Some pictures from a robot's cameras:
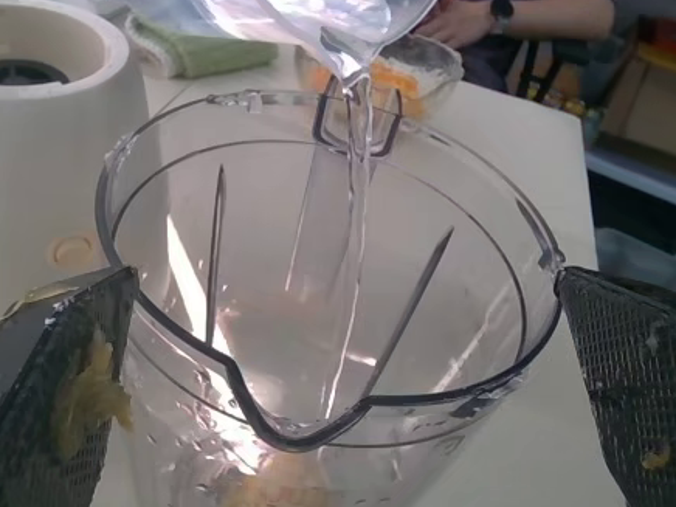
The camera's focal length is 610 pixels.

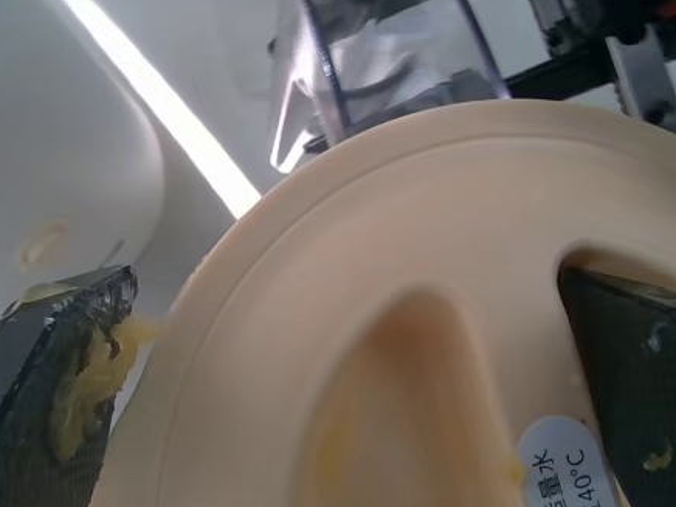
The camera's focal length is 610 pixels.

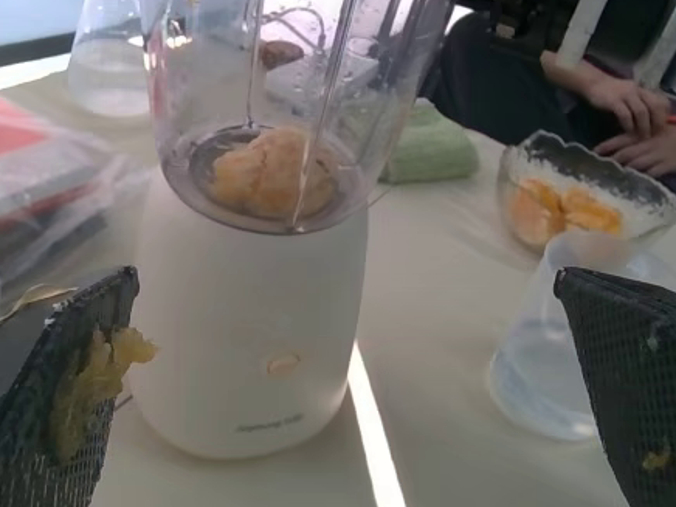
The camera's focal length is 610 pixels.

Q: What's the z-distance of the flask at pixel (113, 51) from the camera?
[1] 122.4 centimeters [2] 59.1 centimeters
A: 2
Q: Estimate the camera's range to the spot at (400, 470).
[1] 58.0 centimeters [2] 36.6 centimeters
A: 2
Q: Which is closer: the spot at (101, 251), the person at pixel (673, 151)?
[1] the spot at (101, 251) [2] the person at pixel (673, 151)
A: 1
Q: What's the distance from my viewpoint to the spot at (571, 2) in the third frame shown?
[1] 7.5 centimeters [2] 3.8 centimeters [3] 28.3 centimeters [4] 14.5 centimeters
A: 3
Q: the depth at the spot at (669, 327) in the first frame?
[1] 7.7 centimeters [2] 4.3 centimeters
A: 1
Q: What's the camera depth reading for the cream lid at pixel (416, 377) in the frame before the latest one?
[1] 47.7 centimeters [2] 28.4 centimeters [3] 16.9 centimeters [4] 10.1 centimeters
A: 4
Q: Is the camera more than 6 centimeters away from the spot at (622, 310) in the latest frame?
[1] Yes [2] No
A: 1
